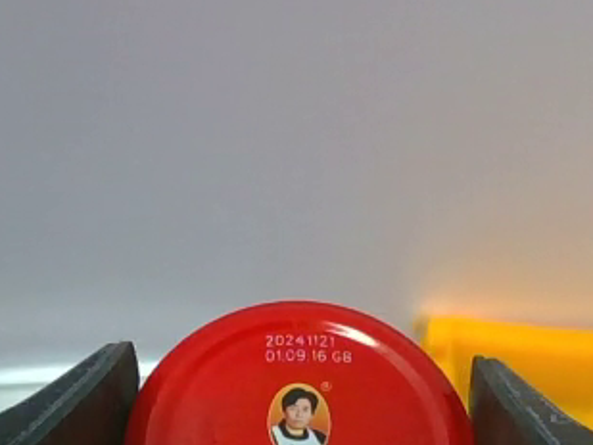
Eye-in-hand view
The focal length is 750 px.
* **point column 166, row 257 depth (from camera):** 11.7 inches
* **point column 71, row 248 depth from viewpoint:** 11.3 inches
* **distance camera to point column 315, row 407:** 4.9 inches
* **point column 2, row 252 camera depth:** 11.2 inches
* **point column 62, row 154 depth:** 9.9 inches
